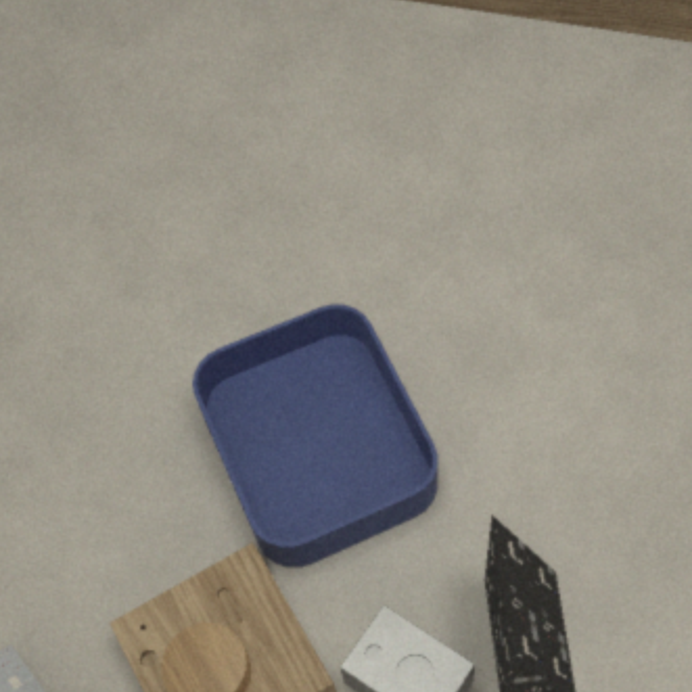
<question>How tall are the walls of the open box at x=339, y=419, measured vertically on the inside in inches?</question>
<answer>1.6</answer>
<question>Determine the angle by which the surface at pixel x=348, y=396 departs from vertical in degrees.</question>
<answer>90</answer>
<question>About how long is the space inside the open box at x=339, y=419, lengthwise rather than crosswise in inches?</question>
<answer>6.2</answer>
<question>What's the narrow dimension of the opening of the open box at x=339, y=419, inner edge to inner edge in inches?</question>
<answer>5.2</answer>
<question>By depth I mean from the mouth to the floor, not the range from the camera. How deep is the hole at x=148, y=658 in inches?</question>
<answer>0.3</answer>
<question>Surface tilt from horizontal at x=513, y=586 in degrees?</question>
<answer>68</answer>
